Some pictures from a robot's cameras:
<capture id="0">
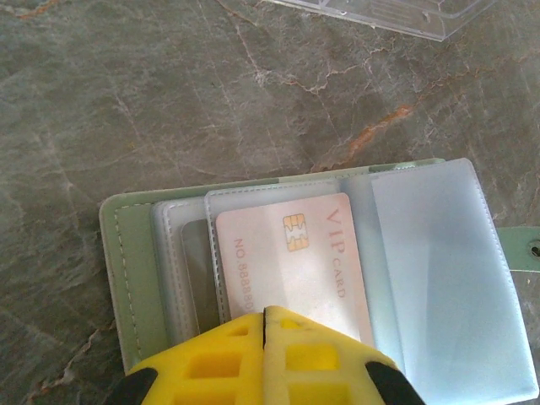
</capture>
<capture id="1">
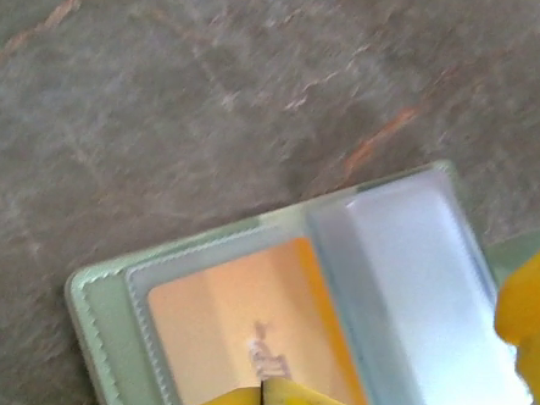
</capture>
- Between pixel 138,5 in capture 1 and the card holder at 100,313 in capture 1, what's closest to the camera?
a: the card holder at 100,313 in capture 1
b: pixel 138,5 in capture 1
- a
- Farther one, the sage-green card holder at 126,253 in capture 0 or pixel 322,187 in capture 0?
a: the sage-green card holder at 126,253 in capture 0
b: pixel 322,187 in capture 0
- b
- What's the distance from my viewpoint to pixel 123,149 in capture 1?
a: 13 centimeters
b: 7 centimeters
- a
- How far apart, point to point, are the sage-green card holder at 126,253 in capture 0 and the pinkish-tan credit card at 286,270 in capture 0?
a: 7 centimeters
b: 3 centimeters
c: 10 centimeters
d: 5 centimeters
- d
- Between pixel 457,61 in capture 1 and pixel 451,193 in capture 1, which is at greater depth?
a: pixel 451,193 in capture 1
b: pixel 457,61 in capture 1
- b
